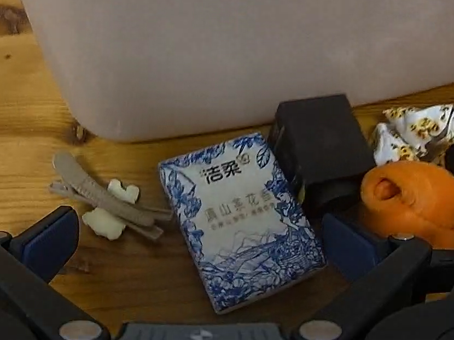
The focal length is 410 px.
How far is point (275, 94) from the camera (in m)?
0.17
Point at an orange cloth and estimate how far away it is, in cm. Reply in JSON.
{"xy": [413, 201], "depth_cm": 12.7}
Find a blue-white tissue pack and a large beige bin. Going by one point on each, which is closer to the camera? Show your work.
Blue-white tissue pack: pixel (238, 216), depth ~ 14.9 cm
Large beige bin: pixel (255, 21), depth ~ 12.6 cm
Depths: 12.6 < 14.9
Closer to the camera: large beige bin
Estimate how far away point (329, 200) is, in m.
0.15
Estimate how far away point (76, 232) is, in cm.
13.8
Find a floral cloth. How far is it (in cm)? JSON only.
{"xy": [453, 128], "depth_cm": 16.2}
